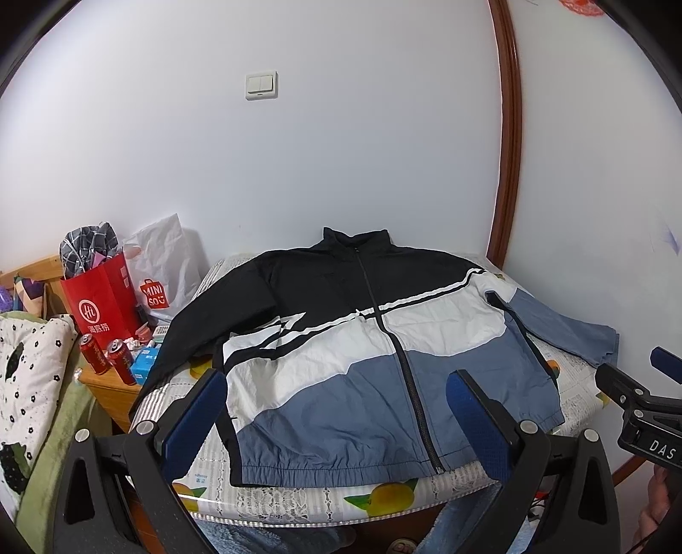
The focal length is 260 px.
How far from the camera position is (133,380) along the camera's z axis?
482mm

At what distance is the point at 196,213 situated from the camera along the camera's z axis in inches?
26.28

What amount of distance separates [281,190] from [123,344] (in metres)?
0.577

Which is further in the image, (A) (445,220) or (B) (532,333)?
(A) (445,220)

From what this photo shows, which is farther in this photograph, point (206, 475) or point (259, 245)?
point (259, 245)

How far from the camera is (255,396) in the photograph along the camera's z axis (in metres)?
0.295

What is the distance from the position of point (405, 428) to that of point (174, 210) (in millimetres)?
794

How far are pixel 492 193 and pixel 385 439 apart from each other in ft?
2.612

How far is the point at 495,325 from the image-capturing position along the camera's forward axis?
1.447ft

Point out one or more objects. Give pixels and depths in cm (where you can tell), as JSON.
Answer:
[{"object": "small table", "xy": [298, 502], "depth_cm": 20.0}, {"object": "white bag", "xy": [164, 264], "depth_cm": 61.0}, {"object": "red paper bag", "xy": [100, 302]}, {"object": "wooden nightstand", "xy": [111, 383]}]

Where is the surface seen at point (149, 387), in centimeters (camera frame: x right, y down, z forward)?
(-30.1, 15.0, 32.1)

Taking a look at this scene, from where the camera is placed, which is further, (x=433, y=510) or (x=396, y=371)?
(x=396, y=371)

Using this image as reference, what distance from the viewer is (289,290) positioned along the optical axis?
1.825 ft

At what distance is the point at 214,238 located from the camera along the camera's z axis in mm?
714

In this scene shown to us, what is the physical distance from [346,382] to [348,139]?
1.921 feet

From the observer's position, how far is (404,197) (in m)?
0.705

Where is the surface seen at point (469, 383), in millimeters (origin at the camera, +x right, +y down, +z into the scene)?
(52, 36, 92)

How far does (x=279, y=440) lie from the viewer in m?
0.248
